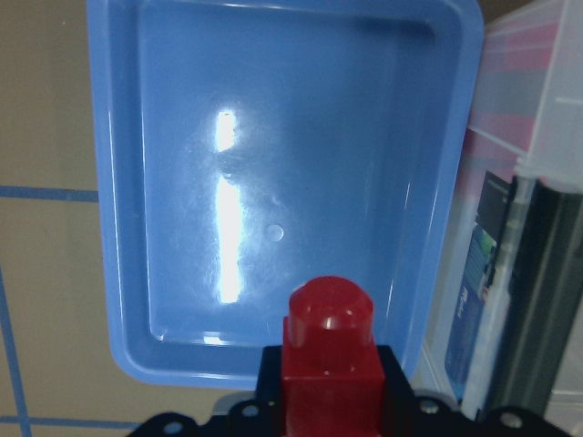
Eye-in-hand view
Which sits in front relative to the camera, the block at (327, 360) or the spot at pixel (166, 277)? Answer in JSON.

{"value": "block at (327, 360)"}

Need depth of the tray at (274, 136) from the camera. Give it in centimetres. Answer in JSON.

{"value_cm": 32.8}

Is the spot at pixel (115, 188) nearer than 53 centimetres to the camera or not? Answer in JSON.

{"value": true}

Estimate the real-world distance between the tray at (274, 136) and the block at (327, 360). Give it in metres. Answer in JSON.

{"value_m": 0.230}

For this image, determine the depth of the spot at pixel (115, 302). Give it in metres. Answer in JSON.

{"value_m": 0.342}

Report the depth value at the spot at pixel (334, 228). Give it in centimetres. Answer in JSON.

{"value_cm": 35.4}

